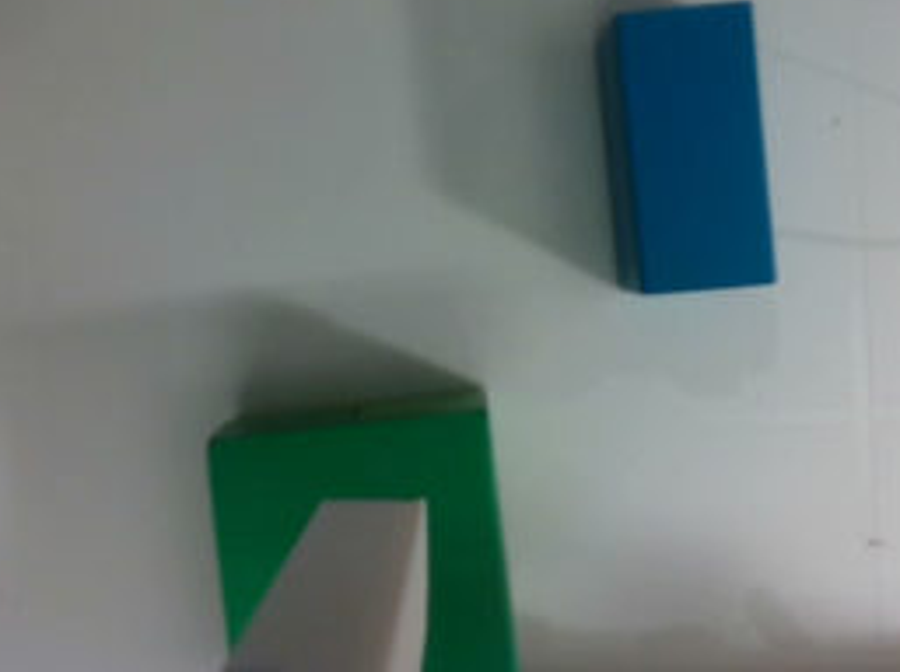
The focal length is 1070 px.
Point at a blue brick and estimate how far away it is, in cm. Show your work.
Location: (695, 148)
Edge pixels: (673, 8), (697, 287)
Size in the image = sqrt((697 - 673)^2 + (287 - 8)^2) = 280 px
Physical size ≈ 5.8 cm
Distance = focal length * physical size / size in the image = 1070 * 5.8 / 280 = 22.2 cm
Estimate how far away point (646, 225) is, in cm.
22.5
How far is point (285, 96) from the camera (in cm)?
25.2
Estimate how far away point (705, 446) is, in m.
0.25
